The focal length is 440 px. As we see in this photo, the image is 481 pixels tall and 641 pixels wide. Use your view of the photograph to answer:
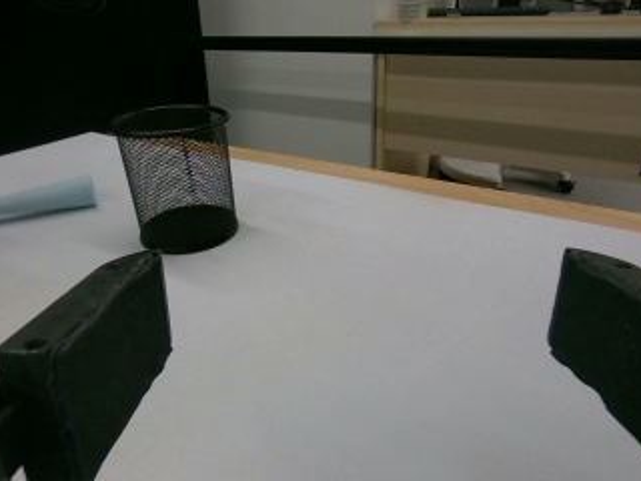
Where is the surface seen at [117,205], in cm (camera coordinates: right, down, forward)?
(-20.3, -3.5, 43.3)

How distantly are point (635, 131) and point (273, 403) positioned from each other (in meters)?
1.356

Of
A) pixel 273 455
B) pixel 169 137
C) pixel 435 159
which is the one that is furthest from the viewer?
pixel 435 159

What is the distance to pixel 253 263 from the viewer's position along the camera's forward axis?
0.327m

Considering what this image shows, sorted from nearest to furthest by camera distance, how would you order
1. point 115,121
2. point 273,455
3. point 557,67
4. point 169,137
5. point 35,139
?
point 273,455 → point 169,137 → point 115,121 → point 557,67 → point 35,139

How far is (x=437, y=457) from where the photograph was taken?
0.596ft

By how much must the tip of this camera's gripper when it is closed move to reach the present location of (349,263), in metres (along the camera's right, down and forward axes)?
(0.012, 0.011, 0.210)

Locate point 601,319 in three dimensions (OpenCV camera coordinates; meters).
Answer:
(0.054, 0.015, 0.083)

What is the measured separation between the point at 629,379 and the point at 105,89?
171.1cm

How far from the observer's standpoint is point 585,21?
112.2 cm

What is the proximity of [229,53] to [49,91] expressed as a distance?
648 millimetres

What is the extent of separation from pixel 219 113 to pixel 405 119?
1.247 meters

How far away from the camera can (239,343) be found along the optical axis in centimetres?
24.8

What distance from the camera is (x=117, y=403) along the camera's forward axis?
0.238 feet

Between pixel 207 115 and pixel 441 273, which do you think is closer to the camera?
pixel 441 273

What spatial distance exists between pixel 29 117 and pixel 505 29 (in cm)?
143.9

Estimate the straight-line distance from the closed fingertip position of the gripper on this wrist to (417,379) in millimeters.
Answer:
132

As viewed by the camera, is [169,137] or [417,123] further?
[417,123]

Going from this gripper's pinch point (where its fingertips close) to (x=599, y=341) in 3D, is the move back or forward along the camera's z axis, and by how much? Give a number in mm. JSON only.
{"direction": "back", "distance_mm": 29}

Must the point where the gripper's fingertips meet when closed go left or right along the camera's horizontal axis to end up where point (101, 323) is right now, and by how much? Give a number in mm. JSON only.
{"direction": "left", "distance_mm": 43}

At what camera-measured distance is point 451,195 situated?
480mm

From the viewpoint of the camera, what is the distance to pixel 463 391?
21.2 centimetres

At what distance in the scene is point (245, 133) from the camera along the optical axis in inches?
71.31

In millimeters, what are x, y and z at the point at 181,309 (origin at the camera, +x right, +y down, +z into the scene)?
(-89, 44, 279)

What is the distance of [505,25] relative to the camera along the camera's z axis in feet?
3.958

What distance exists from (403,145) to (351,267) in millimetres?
1307

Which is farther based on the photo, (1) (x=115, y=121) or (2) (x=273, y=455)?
(1) (x=115, y=121)
